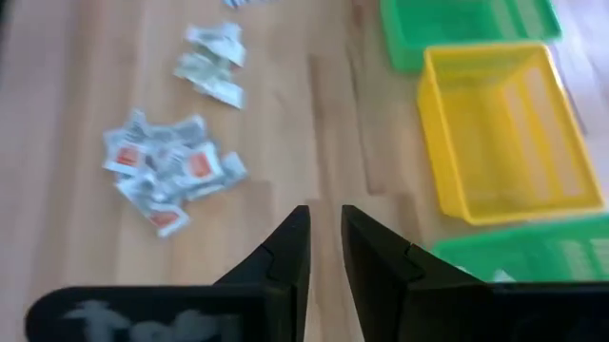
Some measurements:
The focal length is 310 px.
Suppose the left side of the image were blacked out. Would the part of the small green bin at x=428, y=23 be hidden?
No.
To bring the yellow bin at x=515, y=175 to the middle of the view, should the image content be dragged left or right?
Left.
